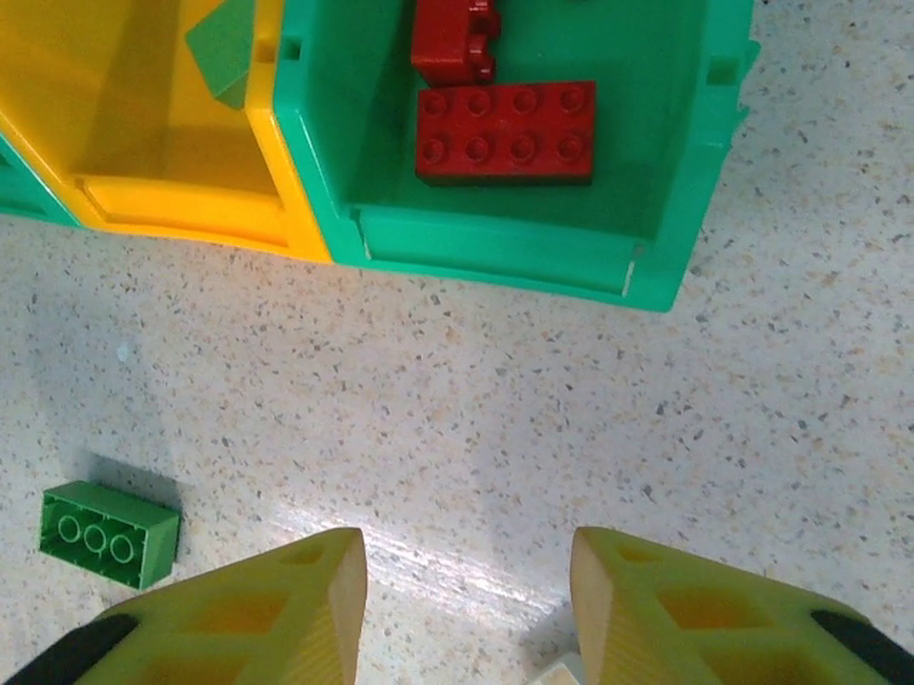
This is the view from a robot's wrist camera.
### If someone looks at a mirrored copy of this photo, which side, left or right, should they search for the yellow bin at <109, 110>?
right

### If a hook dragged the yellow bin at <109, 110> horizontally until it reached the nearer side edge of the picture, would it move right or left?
left

